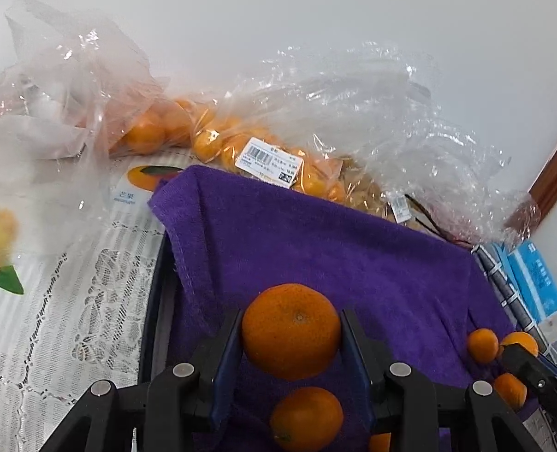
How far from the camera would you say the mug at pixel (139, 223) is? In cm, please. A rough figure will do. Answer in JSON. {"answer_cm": null}
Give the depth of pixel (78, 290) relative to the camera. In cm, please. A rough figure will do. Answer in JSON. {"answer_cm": 13}
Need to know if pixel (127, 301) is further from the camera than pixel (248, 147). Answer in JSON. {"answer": false}
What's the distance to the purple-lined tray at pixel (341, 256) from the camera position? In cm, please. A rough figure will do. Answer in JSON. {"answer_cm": 23}
